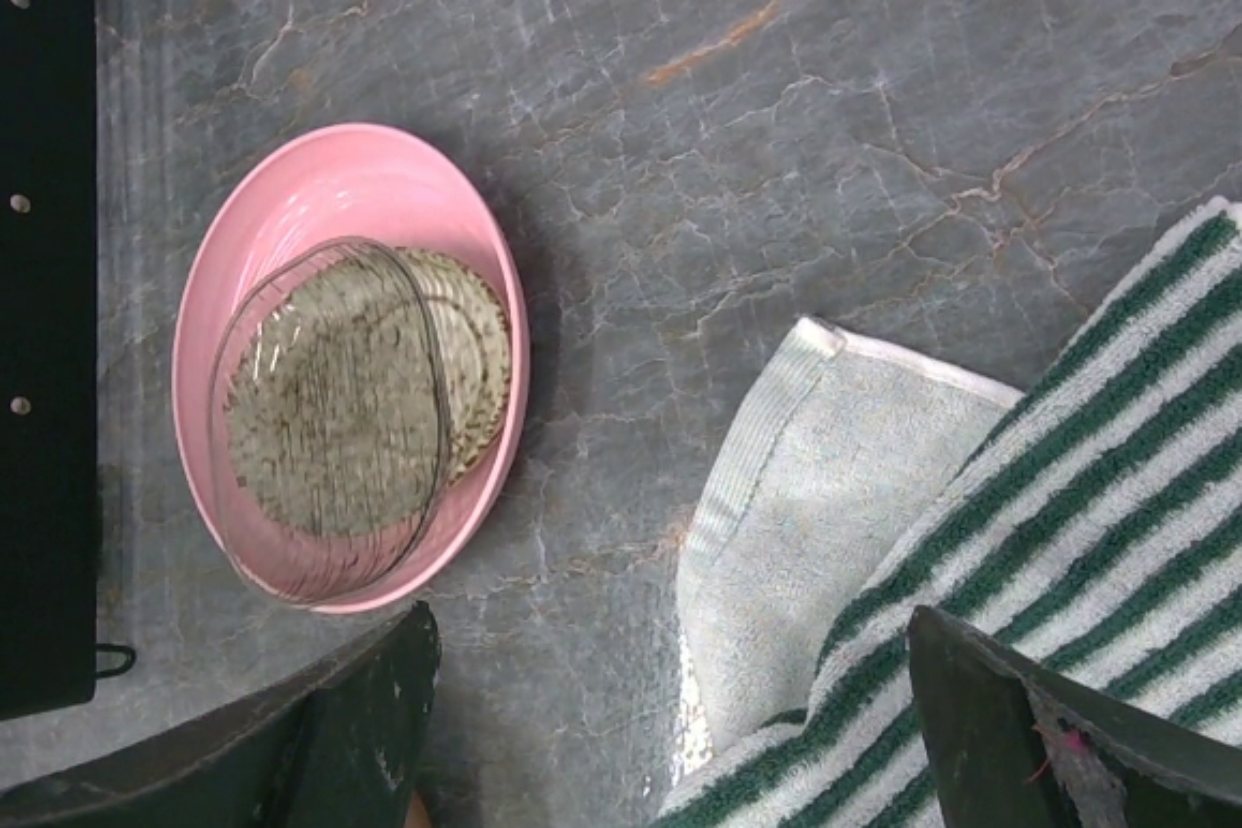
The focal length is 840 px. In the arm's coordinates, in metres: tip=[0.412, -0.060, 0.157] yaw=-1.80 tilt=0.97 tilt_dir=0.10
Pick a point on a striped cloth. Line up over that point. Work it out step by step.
Striped cloth: at (1155, 526)
Spot straight below the gripper: (845, 591)
Gap right in the image: about 0.086 m
Gap up in the image: about 0.019 m
Image right, in the arm's axes = (cos(yaw), sin(yaw)) = (cos(-1.80), sin(-1.80)) = (-0.227, -0.974)
Image up, in the arm's axes = (-sin(yaw), cos(yaw)) = (0.974, -0.227)
Move = gap right * image right + gap up * image up = 0.086 * (-0.227, -0.974) + 0.019 * (0.974, -0.227) = (-0.001, -0.088) m
Goal = tip + move = (0.412, -0.060) + (-0.001, -0.088) = (0.411, -0.148) m
Distance to move = sqrt((-0.001)^2 + (-0.088)^2) = 0.088 m
Lined up to begin with (within 0.02 m)? 0.088 >= 0.02, so no
